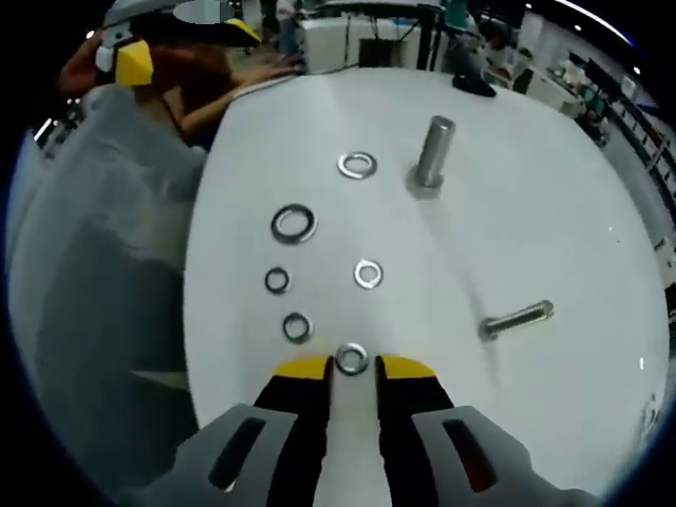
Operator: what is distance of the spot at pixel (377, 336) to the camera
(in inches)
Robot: 5 inches.
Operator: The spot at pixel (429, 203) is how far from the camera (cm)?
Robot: 17 centimeters.
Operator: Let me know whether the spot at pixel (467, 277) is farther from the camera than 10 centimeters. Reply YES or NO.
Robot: YES.
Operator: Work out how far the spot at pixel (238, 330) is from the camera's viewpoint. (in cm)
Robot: 13 centimeters.
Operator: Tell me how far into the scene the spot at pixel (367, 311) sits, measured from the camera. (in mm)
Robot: 137 millimeters.
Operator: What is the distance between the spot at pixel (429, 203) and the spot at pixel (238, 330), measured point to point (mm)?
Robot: 174 millimeters.
